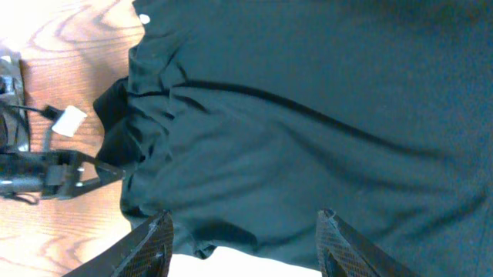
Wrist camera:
- Is the arm lined up on the grey garment @ <295, 108>, give or take 0.036 meters? Return a boolean.
- false
- Distance of the grey garment @ <295, 108> from the lens?
- 0.377 meters
